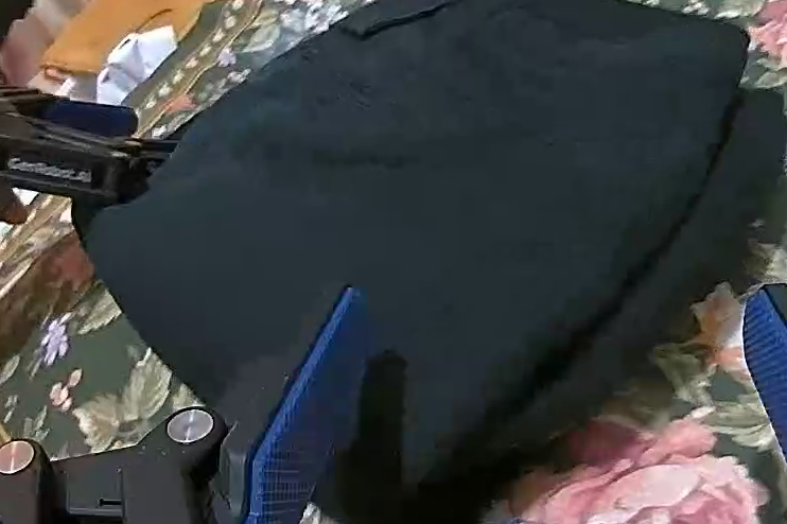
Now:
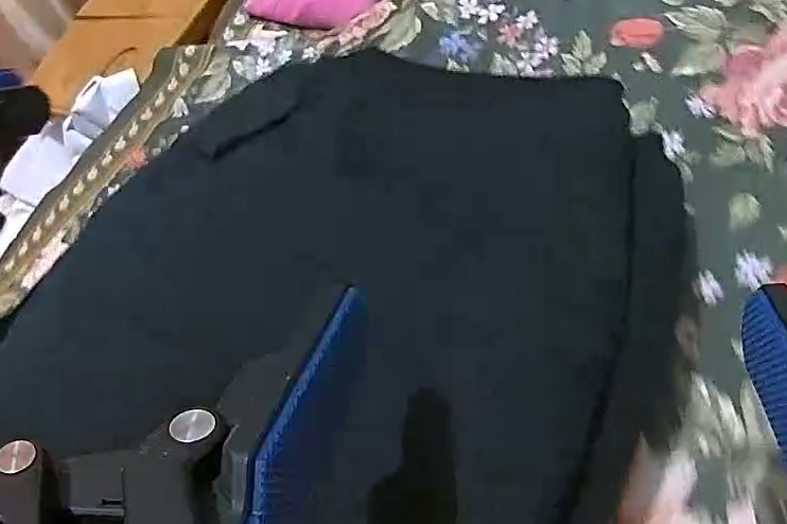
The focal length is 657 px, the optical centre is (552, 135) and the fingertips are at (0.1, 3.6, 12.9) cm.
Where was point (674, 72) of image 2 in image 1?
[718, 15]
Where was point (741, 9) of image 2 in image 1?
out of view
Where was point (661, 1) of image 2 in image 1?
out of view
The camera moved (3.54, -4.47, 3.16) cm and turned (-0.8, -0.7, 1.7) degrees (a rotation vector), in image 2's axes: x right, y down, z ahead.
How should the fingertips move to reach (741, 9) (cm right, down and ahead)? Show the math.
Same point in image 1: out of view, so can't triangulate
Depth by eye ≈ 33.4 cm
Right of the camera ≈ 10.0 cm
Down from the camera ≈ -6.7 cm
Offset = (right, down, depth) - fingertips = (10.0, -6.7, 33.4) - (0.1, 3.6, 12.9) = (9.9, -10.3, 20.5) cm
Between the fingers? no
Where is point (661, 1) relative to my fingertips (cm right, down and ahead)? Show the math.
Same point in image 1: out of view, so can't triangulate
Depth by eye ≈ 35.6 cm
Right of the camera ≈ 6.0 cm
Down from the camera ≈ -7.4 cm
Offset = (right, down, depth) - fingertips = (6.0, -7.4, 35.6) - (0.1, 3.6, 12.9) = (5.9, -11.0, 22.7) cm
Between the fingers? no
